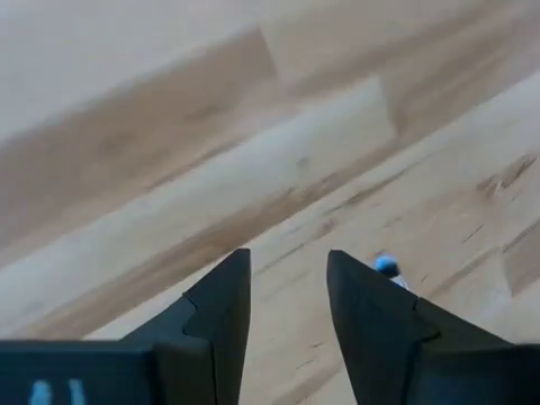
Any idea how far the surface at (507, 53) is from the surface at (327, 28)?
approx. 116 mm
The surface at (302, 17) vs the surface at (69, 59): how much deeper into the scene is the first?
approx. 28 mm
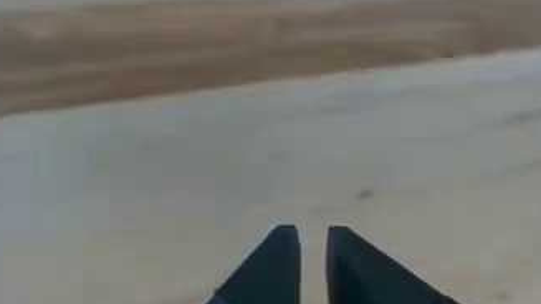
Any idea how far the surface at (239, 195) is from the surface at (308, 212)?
approx. 18 mm
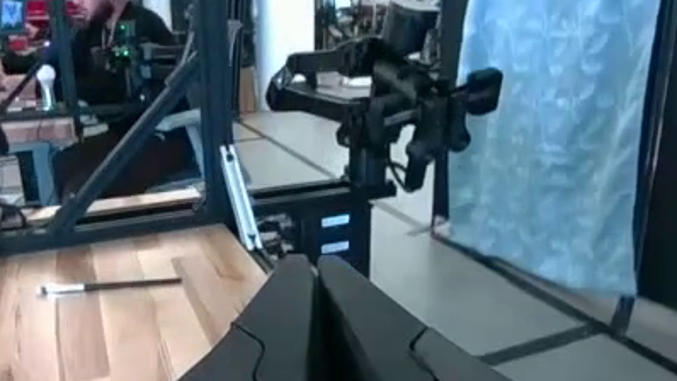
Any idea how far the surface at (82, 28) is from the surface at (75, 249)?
approx. 1401 mm
